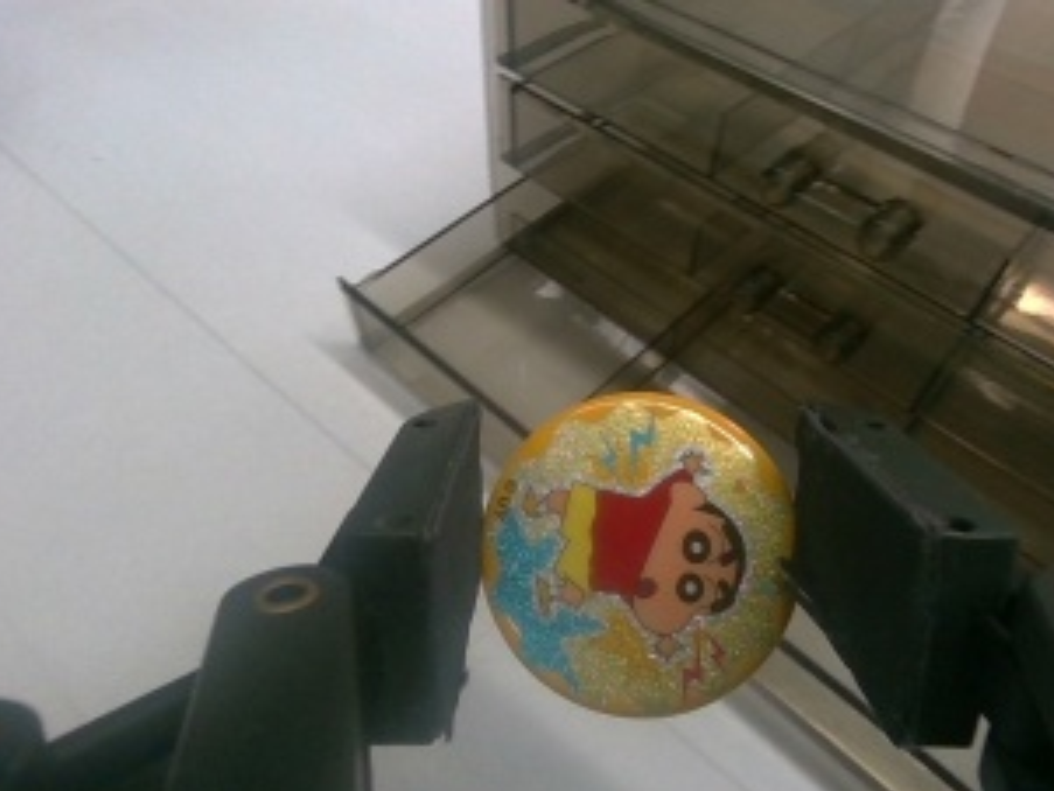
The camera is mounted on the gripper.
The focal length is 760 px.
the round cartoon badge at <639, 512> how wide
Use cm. 3.6 cm
